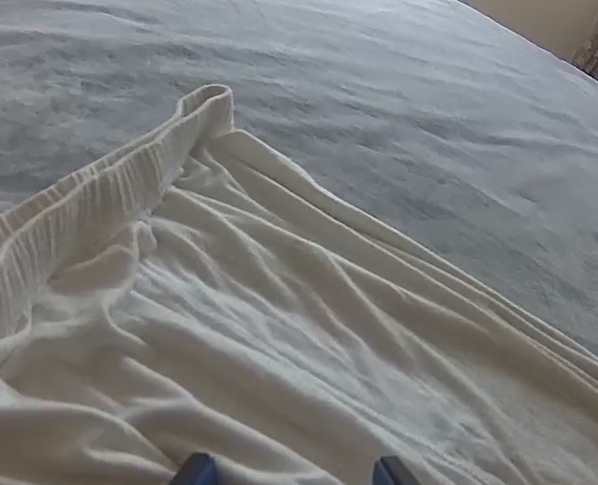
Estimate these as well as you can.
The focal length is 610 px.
Quick sanity check: the point at column 323, row 356 more than 100 mm out from the camera? Answer: yes
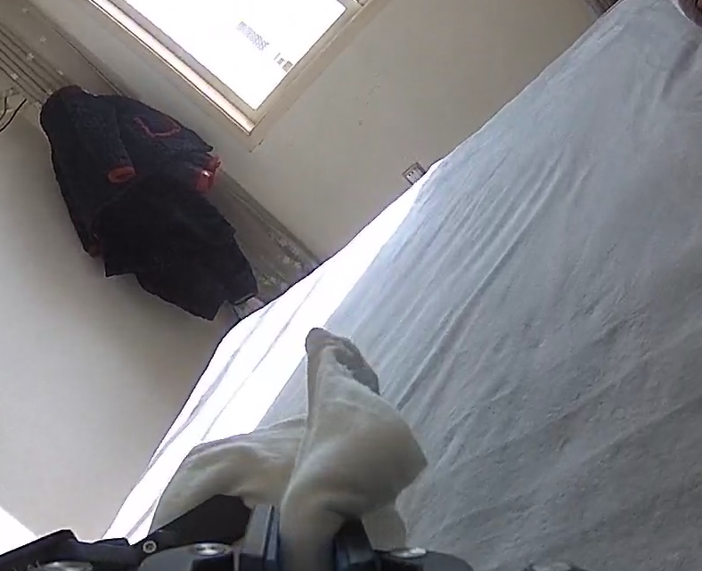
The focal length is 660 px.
Quick sanity check: the point at column 66, row 350 more than 3000 mm out from the camera? Answer: no
